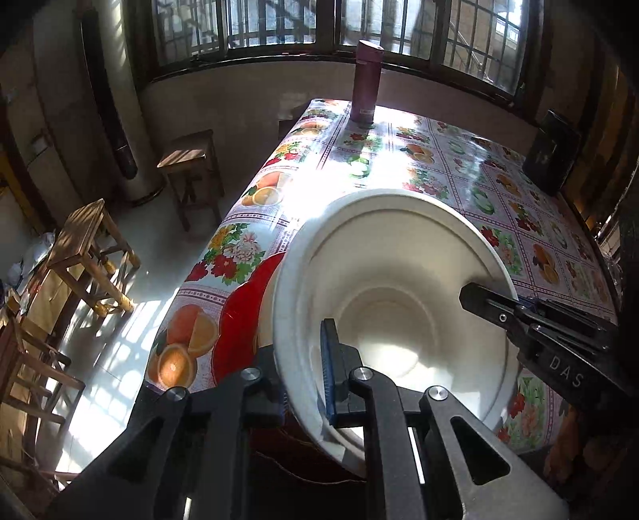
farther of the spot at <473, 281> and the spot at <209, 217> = spot at <209, 217>
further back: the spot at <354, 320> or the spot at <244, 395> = spot at <354, 320>
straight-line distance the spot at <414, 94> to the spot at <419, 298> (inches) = 53
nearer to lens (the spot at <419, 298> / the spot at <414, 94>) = spot at <419, 298>
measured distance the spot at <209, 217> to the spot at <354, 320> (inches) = 57
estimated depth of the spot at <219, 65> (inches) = 42
